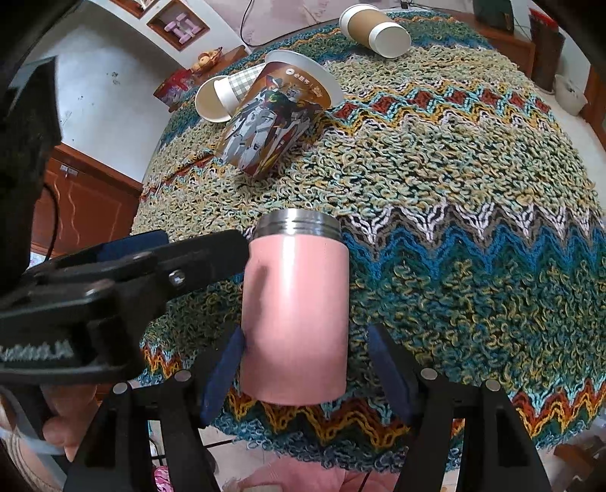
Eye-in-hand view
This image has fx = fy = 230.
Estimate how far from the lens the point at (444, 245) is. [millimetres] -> 138
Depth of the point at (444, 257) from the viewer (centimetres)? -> 13.6
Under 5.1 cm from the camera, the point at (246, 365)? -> no
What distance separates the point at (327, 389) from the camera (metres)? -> 0.107
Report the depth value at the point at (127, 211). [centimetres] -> 167.0
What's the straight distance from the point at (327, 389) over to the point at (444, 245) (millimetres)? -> 117
